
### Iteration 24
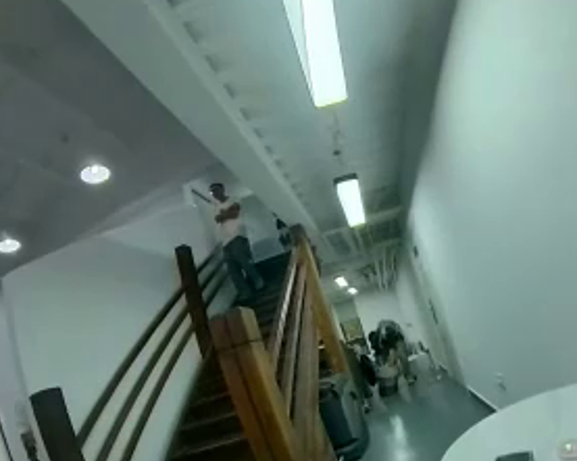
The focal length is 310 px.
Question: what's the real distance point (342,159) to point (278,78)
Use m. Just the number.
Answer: 1.17

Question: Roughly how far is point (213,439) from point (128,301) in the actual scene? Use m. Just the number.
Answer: 1.45

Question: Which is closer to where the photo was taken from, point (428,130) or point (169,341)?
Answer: point (428,130)

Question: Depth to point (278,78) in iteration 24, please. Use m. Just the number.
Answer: 2.02


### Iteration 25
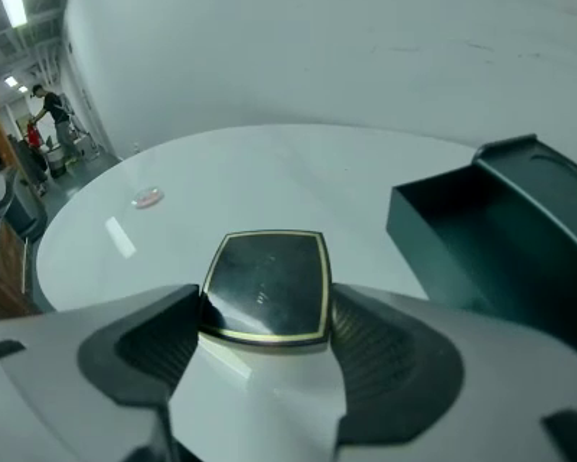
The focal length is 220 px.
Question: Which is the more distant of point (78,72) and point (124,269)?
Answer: point (78,72)

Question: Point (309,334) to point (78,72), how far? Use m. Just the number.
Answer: 3.93

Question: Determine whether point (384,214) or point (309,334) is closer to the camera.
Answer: point (309,334)

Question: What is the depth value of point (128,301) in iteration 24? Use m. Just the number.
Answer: 2.94

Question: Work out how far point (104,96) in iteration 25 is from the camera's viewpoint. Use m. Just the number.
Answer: 1.37

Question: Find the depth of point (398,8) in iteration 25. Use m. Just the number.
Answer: 0.23

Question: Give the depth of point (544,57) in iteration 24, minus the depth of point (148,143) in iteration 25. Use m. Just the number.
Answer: -0.60

